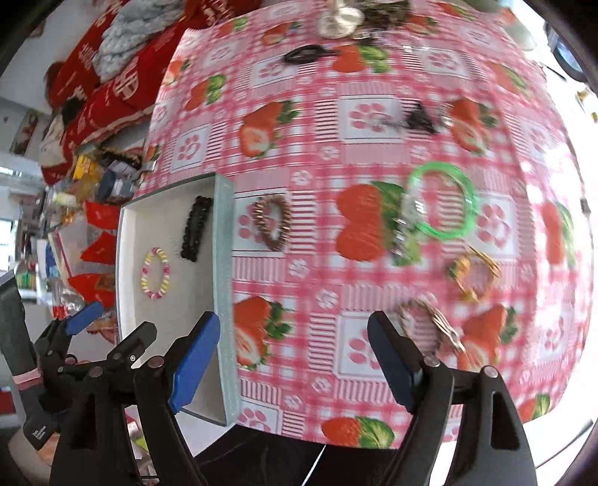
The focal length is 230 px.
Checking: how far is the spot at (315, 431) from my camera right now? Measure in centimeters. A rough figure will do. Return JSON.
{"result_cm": 21}
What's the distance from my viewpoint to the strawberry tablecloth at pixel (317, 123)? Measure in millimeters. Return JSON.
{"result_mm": 234}
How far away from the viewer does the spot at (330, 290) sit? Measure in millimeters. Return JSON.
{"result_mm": 218}
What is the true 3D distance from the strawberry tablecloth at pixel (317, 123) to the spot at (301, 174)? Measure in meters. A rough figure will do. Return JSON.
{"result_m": 0.07}
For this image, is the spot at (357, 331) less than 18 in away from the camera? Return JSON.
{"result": true}
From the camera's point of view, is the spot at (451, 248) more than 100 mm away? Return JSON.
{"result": true}
